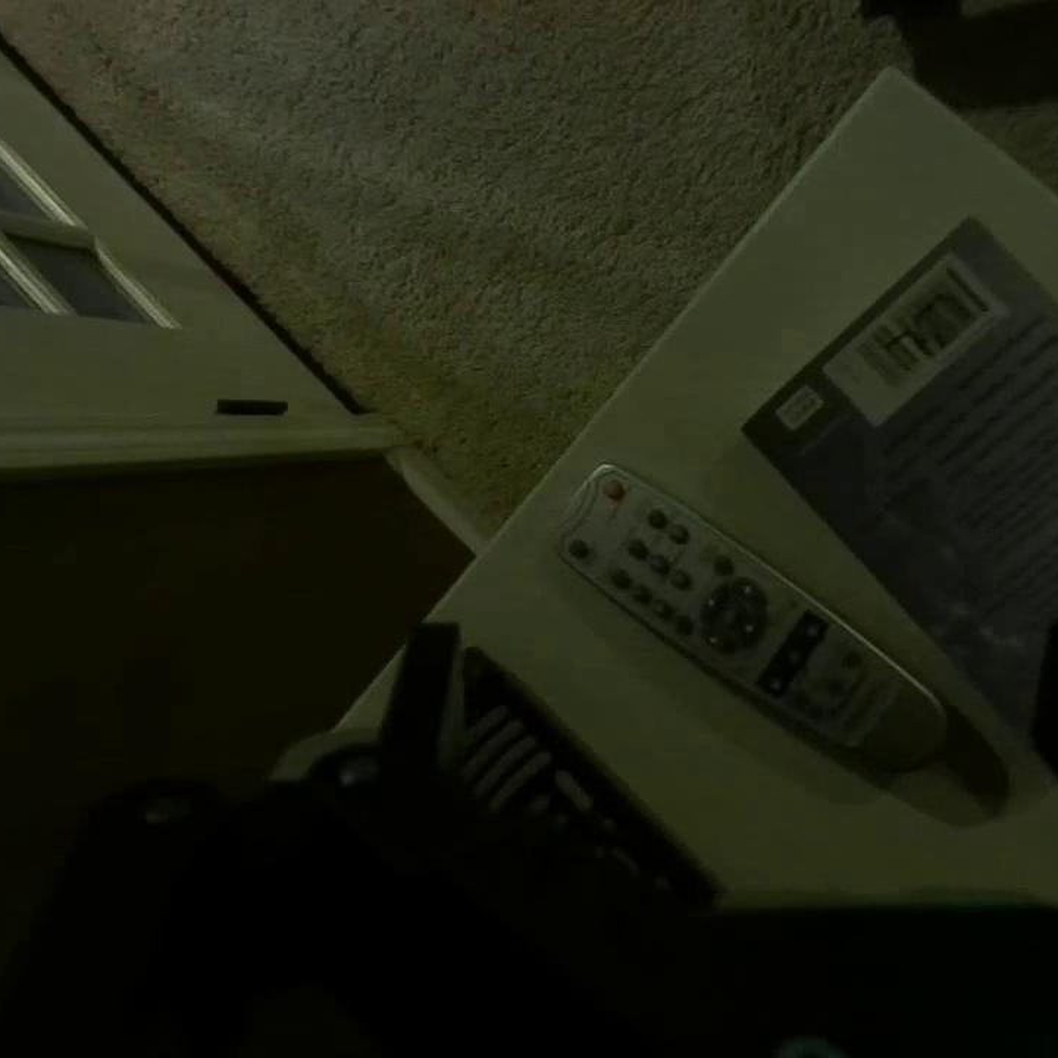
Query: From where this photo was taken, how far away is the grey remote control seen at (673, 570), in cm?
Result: About 40.4 centimetres
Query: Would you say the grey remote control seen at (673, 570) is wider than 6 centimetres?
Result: Nope
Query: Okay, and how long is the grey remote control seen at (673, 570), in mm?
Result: About 161 millimetres
